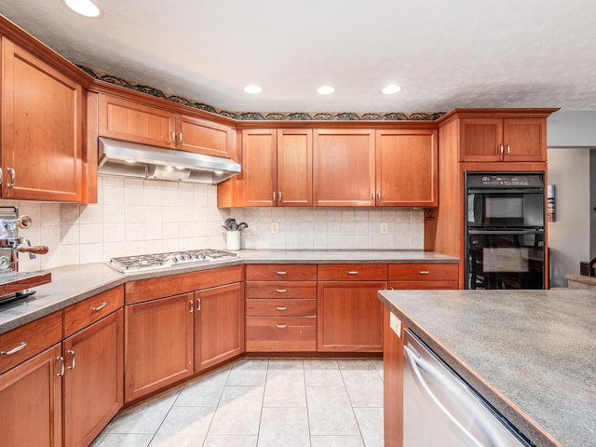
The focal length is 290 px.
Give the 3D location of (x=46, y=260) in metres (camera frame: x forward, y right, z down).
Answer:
(1.91, -1.67, 0.24)

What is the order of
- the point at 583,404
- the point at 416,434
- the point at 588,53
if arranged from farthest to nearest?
the point at 588,53
the point at 416,434
the point at 583,404

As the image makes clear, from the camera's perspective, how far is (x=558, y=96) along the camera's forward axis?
2559 millimetres

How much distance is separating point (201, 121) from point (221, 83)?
0.35 metres

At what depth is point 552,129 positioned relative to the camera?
2928 millimetres

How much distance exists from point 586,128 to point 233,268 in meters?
3.70

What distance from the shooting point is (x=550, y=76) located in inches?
86.7

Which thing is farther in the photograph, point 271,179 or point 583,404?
point 271,179

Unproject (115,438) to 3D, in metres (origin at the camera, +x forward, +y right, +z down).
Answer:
(1.61, -1.02, 1.20)

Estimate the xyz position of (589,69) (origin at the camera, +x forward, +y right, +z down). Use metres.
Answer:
(2.10, 2.13, -1.12)

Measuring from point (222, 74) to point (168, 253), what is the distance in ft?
5.13

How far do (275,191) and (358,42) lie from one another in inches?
54.9

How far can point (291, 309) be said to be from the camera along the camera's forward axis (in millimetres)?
2465

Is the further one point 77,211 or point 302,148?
point 302,148

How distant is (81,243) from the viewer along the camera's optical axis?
2.12 metres

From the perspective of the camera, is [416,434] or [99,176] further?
[99,176]

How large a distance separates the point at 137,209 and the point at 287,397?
6.18ft

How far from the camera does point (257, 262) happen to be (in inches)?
96.0

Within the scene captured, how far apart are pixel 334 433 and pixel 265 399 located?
533 mm

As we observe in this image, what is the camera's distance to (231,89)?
7.92ft

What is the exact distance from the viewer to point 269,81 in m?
2.26

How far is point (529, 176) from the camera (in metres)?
2.41

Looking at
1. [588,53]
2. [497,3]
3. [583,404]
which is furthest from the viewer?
[588,53]
